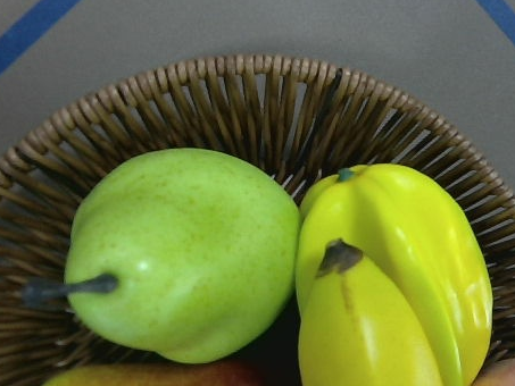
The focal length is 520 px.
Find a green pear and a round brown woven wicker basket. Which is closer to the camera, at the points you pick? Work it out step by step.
Green pear: pixel (188, 231), depth ≈ 14.5 cm
Round brown woven wicker basket: pixel (301, 117), depth ≈ 20.0 cm
Compare the depths: 14.5 < 20.0
Closer: green pear
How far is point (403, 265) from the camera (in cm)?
16.0
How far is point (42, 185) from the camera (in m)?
0.18
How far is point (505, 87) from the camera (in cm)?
24.1
